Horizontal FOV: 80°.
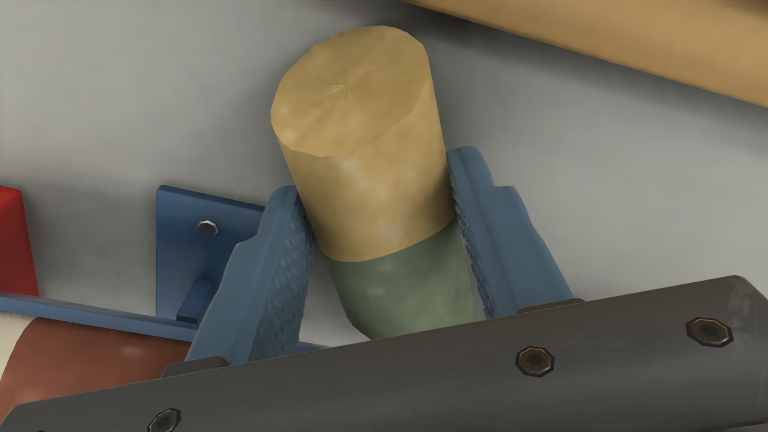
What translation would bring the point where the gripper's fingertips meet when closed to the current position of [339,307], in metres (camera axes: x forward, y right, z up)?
(0.057, -0.019, -0.049)

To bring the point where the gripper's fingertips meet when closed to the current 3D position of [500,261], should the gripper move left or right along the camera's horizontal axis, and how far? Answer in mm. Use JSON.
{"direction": "right", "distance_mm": 25}

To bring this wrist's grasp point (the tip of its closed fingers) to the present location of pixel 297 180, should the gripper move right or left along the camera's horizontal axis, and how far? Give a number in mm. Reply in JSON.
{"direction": "left", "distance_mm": 23}

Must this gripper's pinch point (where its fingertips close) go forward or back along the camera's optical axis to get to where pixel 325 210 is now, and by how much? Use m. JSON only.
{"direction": "back", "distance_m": 0.023}

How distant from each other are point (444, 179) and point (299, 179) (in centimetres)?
4.2

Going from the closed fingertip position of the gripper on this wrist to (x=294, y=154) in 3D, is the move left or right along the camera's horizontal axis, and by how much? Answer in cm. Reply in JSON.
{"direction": "left", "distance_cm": 2.2}

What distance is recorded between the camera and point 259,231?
0.130 metres

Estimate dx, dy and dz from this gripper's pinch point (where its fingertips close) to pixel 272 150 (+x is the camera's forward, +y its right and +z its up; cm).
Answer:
(1.6, -3.9, 1.6)

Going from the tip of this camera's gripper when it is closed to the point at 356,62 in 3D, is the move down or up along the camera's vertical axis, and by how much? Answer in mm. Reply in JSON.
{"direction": "up", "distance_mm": 37}

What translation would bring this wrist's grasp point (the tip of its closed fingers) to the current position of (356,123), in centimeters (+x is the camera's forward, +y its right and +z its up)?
(-3.2, -0.6, 1.7)

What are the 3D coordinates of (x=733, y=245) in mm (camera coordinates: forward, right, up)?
(195, 148, -12)

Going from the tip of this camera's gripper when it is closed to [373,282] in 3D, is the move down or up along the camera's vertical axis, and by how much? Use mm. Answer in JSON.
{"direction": "down", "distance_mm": 28}

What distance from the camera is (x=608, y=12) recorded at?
0.136m

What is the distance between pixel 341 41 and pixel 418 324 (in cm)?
9.3

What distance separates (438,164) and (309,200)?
0.038 metres

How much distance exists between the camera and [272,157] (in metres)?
0.170

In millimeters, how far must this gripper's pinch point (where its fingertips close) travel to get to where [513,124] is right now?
55

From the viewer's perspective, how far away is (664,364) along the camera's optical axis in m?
0.053

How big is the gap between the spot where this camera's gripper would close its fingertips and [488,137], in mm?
47

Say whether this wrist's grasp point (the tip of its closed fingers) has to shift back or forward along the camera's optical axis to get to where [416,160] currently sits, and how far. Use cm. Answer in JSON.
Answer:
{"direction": "back", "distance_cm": 2.9}
